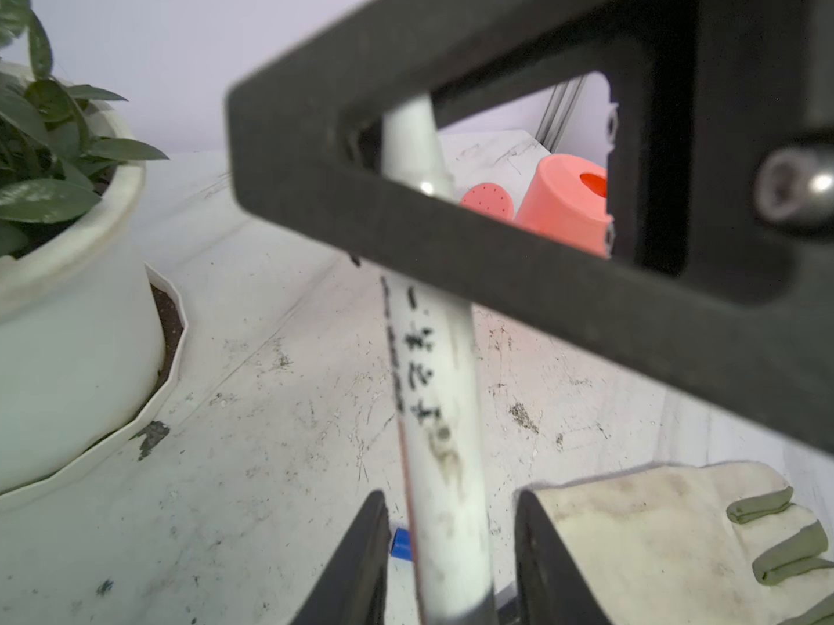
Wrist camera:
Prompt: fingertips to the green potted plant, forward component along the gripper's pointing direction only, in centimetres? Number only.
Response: 6.5

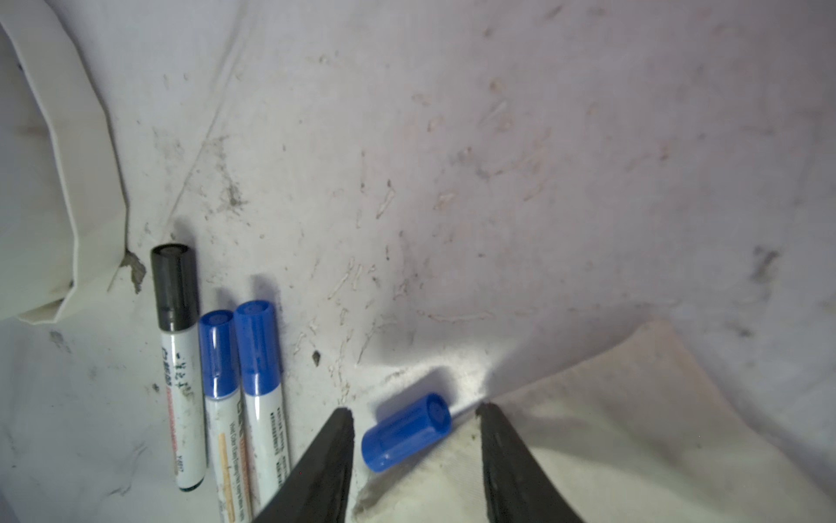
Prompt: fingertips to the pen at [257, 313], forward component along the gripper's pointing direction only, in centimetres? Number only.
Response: 2.9

